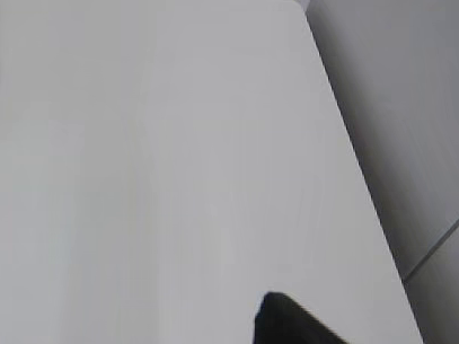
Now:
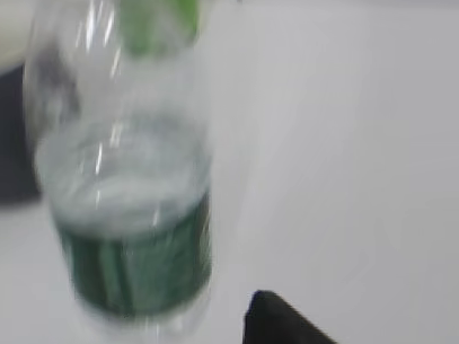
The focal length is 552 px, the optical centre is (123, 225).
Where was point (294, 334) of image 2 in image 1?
on the gripper
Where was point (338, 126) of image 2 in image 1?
[46, 110]
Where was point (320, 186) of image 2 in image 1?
[36, 144]
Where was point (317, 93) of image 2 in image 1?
[36, 89]
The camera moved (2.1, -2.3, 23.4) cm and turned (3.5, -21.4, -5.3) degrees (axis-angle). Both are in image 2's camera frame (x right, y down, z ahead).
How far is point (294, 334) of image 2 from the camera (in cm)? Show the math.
Same point in image 1: it moves with the camera, so can't triangulate
Depth ≈ 10.0 cm
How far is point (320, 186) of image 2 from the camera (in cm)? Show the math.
Same point in image 1: (36, 144)
Lens distortion: small
Without the rotation = (36, 144) rotated by (-3.5, 21.4, 5.3) degrees = (251, 180)
Disparity in x = 251 − 320 = -69 px
Pixels from centre = 251 − 123 = 128 px
Depth = (focal length × move right − pixels from centre × move ahead) ÷ disparity = (552 × 2.1 − 128 × 23.4) ÷ (-69) = (1159.2 − 2995.2) ÷ (-69) = -1836 ÷ (-69) = 26.6 cm
